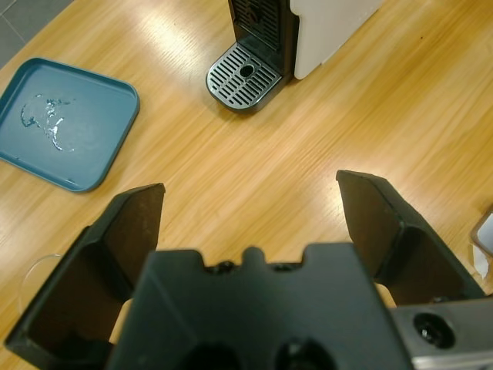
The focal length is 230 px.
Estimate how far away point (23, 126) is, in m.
0.341
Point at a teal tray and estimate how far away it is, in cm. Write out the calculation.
Position in the image: (62, 123)
Edges: (36, 175), (84, 71)
Size in the image = √((84 - 36)² + (175 - 71)²) = 115 px
Real size ≈ 17.0 cm
Distance = focal length × real size / size in the image = 230 × 17.0 / 115 = 34.0 cm
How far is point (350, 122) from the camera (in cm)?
29.4
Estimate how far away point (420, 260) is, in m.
0.072
